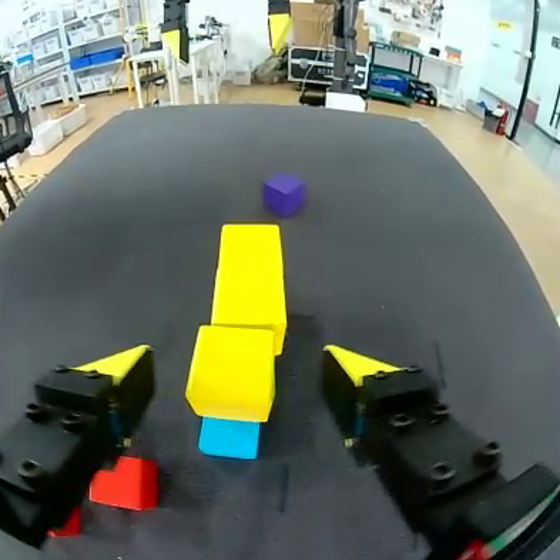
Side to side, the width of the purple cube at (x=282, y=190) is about 1.7 inches.
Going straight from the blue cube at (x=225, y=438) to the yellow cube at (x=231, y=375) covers 2.4 inches.
